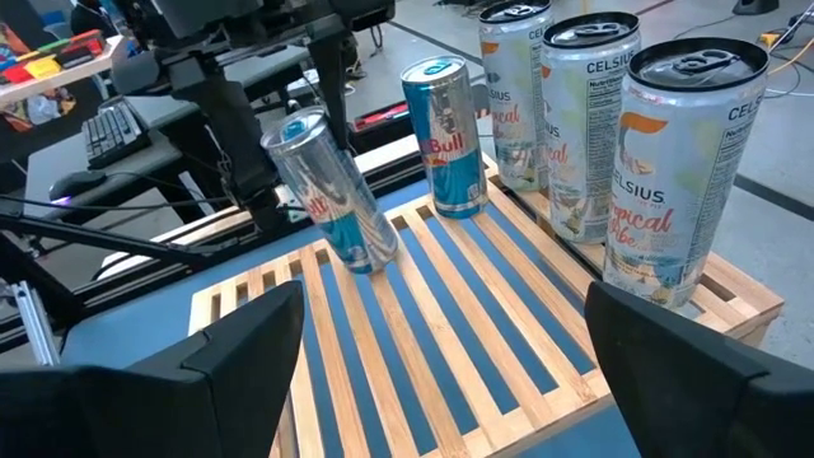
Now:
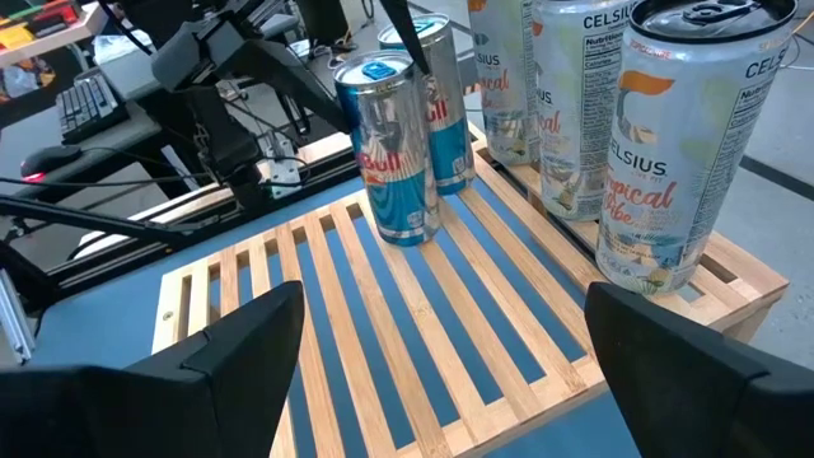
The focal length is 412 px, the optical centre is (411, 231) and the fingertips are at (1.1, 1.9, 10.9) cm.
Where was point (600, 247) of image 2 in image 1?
[607, 268]
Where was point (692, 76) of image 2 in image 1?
[683, 119]
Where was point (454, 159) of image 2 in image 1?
[469, 186]
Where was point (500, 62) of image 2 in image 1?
[511, 98]
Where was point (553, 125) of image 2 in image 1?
[561, 156]
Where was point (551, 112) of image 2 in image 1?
[559, 145]
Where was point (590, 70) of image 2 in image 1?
[594, 108]
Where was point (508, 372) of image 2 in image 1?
[523, 384]
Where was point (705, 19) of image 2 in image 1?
[692, 70]
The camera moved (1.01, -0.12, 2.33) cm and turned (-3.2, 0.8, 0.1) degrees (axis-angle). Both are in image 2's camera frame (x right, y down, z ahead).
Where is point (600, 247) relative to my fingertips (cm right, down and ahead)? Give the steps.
Same point in image 1: (607, 268)
Lens distortion: small
Without the rotation = (607, 268) rotated by (3.2, -0.8, -0.1) degrees = (599, 244)
Shift in y = 244 − 247 = -3 px, too small to triangulate
Depth ≈ 25.5 cm
Right of the camera = (x − centre x) × depth ÷ focal length = (600 − 411) × 25.5 ÷ 412 = 11.7 cm
Down from the camera = (y − centre y) × depth ÷ focal length = (247 − 231) × 25.5 ÷ 412 = 1.0 cm
From the fingertips = (right, down, depth) − fingertips = (11.7, 1.0, 25.5) − (1.1, 1.9, 10.9) = (10.6, -0.9, 14.6) cm
Between the fingers? no
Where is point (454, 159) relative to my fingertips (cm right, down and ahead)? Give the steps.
Same point in image 1: (469, 186)
Lens distortion: small
Without the rotation = (469, 186) rotated by (3.2, -0.8, -0.1) degrees = (463, 163)
Shift in x = 463 − 454 = 9 px, too small to triangulate
Depth ≈ 33.6 cm
Right of the camera = (x − centre x) × depth ÷ focal length = (454 − 411) × 33.6 ÷ 412 = 3.5 cm
Down from the camera = (y − centre y) × depth ÷ focal length = (159 − 231) × 33.6 ÷ 412 = -5.9 cm
From the fingertips = (right, down, depth) − fingertips = (3.5, -5.9, 33.6) − (1.1, 1.9, 10.9) = (2.4, -7.8, 22.7) cm
Between the fingers? no
